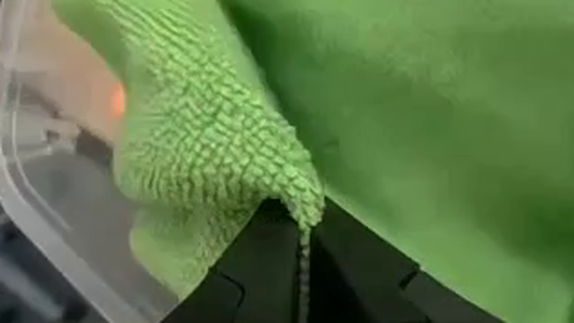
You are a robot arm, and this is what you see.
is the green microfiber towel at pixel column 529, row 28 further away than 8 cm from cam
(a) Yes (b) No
a
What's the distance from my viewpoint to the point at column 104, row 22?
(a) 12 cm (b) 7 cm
a
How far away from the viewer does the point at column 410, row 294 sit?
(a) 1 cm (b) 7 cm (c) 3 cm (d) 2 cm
b
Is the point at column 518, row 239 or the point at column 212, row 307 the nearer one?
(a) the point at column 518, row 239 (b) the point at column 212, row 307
b
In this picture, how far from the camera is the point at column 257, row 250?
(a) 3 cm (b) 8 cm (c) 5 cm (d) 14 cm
b
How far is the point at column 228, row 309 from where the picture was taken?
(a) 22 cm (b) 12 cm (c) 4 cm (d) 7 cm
d
